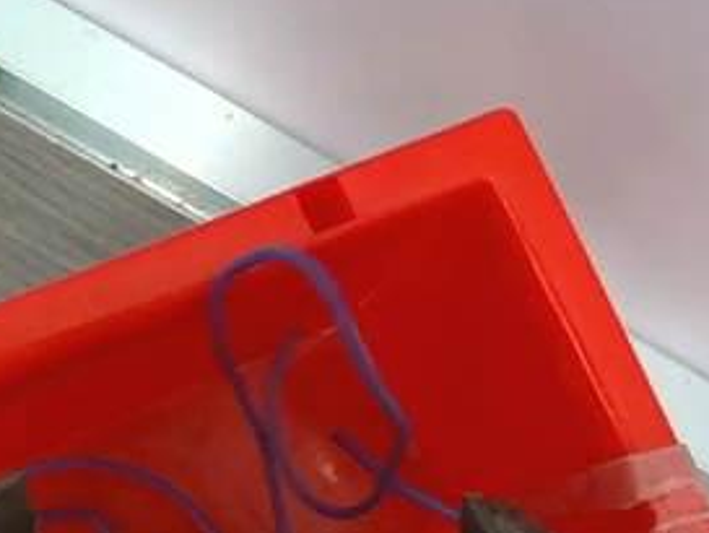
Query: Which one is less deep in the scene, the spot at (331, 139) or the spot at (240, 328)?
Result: The spot at (240, 328)
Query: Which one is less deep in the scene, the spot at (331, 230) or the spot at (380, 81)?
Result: The spot at (331, 230)
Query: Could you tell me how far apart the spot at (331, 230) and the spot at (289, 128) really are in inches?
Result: Approx. 3.6 in
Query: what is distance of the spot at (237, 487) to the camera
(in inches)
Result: Approx. 8.8 in
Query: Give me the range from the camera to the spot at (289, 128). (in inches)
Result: Approx. 9.8 in
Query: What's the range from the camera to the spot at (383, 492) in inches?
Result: Approx. 8.9 in
